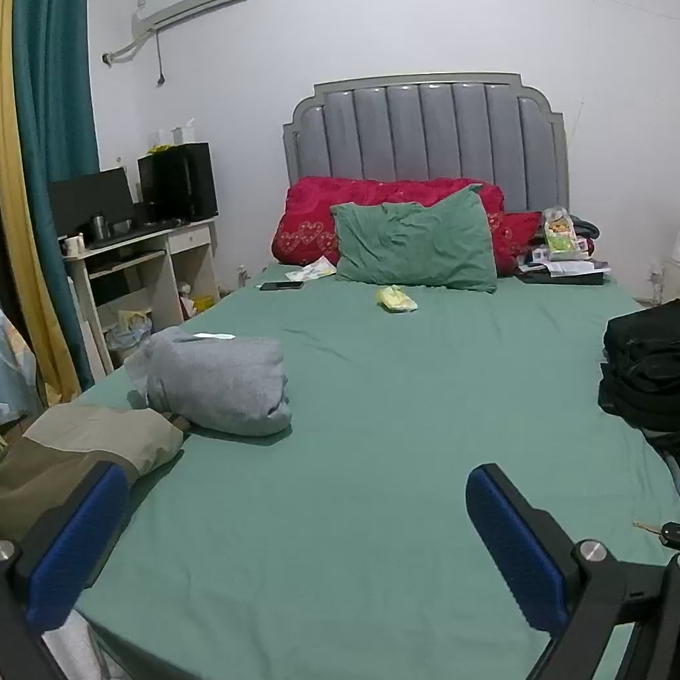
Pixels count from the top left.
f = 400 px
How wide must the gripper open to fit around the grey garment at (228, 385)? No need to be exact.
16 centimetres
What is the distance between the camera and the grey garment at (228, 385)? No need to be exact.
67 centimetres
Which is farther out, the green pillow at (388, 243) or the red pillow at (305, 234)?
the red pillow
